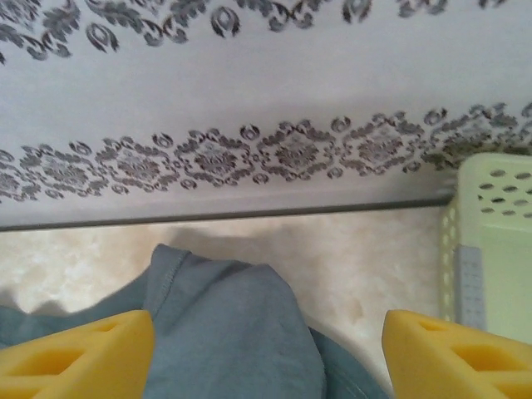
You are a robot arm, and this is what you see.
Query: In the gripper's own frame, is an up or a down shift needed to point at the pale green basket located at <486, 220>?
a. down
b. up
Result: a
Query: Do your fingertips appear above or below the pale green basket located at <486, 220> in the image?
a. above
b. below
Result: b
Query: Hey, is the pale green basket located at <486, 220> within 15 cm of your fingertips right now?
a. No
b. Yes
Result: a
